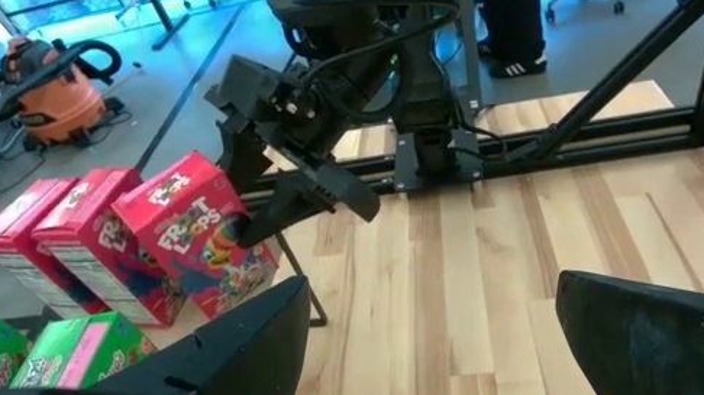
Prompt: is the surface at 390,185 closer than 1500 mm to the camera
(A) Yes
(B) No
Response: A

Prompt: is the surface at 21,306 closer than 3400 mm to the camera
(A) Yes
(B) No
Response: A

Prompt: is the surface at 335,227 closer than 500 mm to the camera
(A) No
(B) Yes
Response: A

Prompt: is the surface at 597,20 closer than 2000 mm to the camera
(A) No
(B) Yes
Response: A

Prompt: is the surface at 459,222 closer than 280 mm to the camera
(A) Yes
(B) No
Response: B

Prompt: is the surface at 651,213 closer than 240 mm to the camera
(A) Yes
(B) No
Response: B

